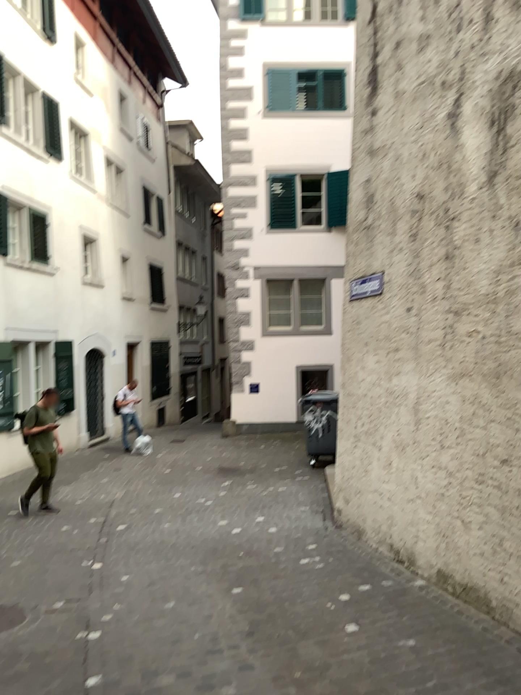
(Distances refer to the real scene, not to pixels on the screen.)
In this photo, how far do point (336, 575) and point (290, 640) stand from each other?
119 cm

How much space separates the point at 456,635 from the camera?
11.9 ft

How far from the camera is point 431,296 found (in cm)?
462

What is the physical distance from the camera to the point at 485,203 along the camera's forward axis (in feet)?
12.7

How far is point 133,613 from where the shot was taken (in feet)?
14.6

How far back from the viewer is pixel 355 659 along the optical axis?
3436 mm

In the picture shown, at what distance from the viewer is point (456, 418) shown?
4180 mm

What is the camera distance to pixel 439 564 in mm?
4363

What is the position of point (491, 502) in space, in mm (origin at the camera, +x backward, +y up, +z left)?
(-3754, -1016, -1489)

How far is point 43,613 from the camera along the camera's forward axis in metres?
4.54

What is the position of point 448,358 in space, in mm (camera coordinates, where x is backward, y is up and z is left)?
(-4316, -96, -1388)

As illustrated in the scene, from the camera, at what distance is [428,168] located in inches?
186

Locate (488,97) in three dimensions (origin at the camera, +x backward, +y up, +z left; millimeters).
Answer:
(-3904, 1670, -1530)

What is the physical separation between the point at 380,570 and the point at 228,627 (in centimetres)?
148
